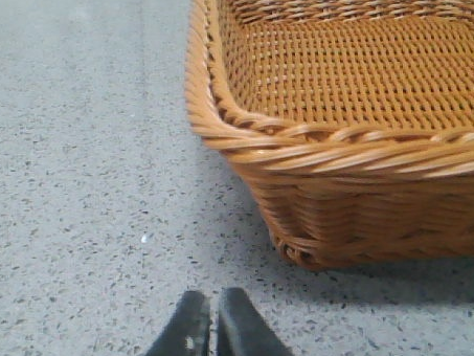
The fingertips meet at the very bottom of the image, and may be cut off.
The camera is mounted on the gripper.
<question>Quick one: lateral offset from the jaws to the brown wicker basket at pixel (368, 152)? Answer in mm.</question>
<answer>Right 42 mm.</answer>
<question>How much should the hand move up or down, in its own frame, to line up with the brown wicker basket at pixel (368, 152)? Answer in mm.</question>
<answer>Up 37 mm.</answer>
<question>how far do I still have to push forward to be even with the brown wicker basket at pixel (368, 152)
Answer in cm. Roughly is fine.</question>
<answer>3 cm.</answer>
